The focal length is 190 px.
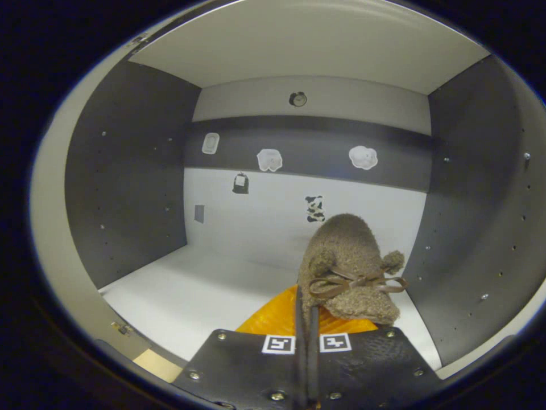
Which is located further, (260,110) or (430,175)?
(260,110)

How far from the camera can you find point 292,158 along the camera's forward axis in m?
0.301

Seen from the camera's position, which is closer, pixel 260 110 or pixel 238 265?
pixel 260 110

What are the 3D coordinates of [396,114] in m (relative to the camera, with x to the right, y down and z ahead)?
(0.207, -0.186, 0.229)

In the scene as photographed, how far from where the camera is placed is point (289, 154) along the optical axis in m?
0.301

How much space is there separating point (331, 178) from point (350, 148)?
6.7 cm

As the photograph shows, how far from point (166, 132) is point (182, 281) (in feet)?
1.012

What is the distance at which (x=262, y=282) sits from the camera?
300 millimetres

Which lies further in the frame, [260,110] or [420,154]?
[260,110]

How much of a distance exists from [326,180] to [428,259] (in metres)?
0.231

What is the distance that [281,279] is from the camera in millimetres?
313

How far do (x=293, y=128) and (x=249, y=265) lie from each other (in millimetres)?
306

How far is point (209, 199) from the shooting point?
0.366 m

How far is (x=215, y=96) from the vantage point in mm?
320

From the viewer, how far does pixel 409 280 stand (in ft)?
0.800

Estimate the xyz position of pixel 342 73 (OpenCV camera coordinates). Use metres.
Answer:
(0.110, -0.275, 0.233)

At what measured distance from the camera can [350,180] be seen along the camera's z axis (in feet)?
0.915
